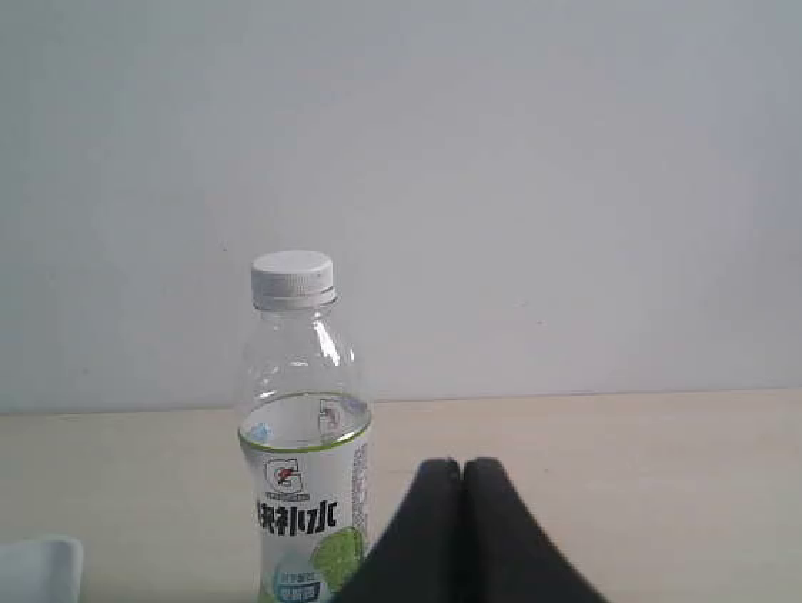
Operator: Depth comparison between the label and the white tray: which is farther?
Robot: the white tray
